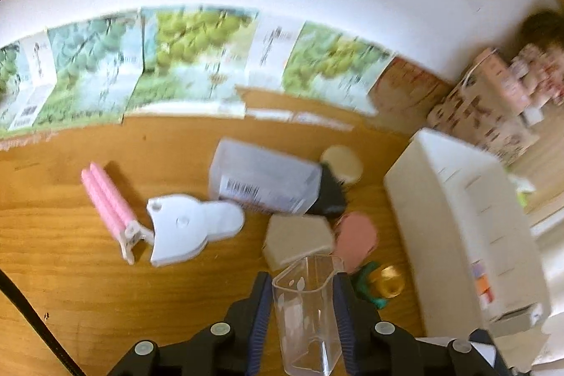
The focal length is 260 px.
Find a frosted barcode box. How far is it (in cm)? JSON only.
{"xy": [262, 179], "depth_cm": 19.4}
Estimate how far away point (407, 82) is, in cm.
38.6
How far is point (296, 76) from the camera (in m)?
0.35
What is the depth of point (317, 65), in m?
0.34
